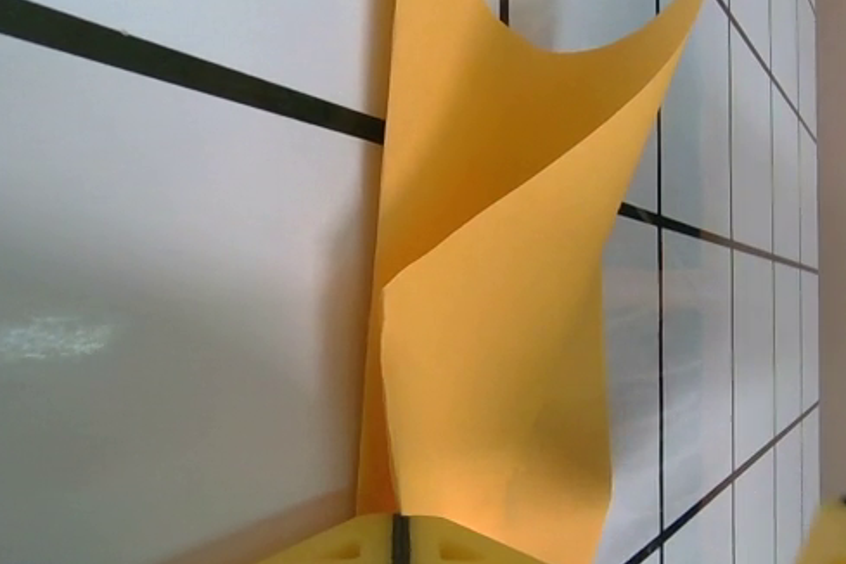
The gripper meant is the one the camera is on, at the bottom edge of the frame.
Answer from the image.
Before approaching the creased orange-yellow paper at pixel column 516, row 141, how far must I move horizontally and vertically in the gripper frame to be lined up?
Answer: 2.1 centimetres to the right / 4.3 centimetres up
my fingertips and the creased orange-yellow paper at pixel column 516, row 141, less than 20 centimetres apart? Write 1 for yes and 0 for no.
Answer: 1
